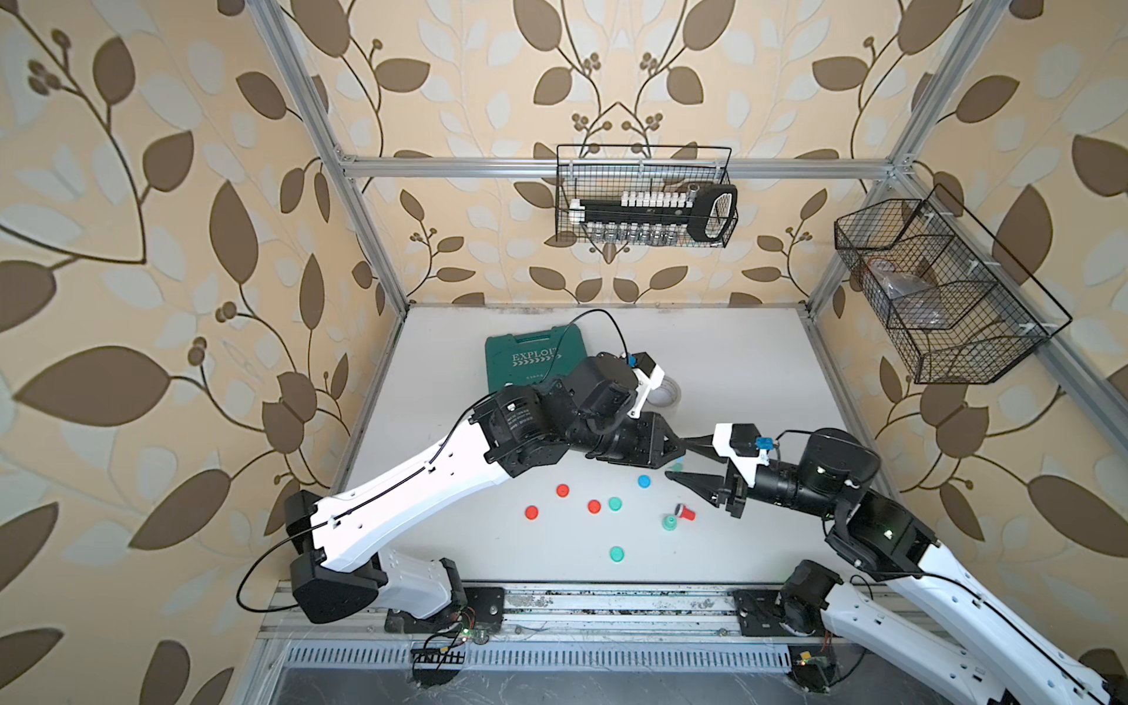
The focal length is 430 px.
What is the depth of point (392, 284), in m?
1.188
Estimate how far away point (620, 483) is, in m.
0.909
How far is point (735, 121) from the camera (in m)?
0.875
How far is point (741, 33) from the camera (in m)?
0.759
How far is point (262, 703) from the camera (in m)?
0.682
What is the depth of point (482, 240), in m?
1.092
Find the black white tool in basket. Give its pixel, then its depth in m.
(709, 214), 0.853 m
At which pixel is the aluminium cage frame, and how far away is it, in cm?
(890, 169), 91.9 cm
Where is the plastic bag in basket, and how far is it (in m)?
(916, 303), 0.715 m
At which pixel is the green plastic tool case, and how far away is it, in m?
(520, 355), 1.061 m
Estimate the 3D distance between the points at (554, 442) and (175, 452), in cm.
54.4
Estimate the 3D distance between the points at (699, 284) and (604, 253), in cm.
28.6
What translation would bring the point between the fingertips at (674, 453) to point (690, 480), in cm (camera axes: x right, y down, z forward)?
1.5, 3.0, -2.7
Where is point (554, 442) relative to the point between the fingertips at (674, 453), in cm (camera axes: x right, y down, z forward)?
-15.9, -5.1, -16.5
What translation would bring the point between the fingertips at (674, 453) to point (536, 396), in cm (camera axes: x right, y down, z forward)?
-18.1, -9.4, -12.8
